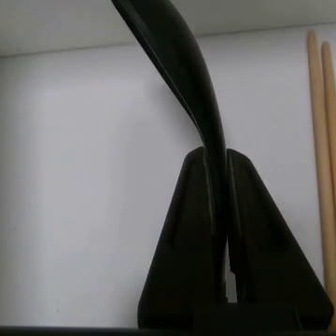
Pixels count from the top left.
Prompt: Distance between the point at (88, 69) and the point at (84, 66) please
Report lengths in m. Format: JSON
Response: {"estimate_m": 0.004}

Prompt: What's the depth of the point at (230, 18) in this frame, in m? Format: JSON
Response: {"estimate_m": 0.154}

Prompt: Measure the straight-line distance from the point at (255, 105) to the point at (149, 113). Report lengths in m. Format: JSON
Response: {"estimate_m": 0.055}

Prompt: In this picture, how far from the camera is the point at (84, 66), in m? Format: JSON
Response: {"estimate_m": 0.172}

Prompt: Camera distance of the point at (88, 69), in m? Format: JSON
Response: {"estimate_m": 0.171}

Prompt: Next, the distance between the point at (178, 117) and the point at (18, 215). Report lengths in m. Format: JSON
Response: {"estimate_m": 0.095}

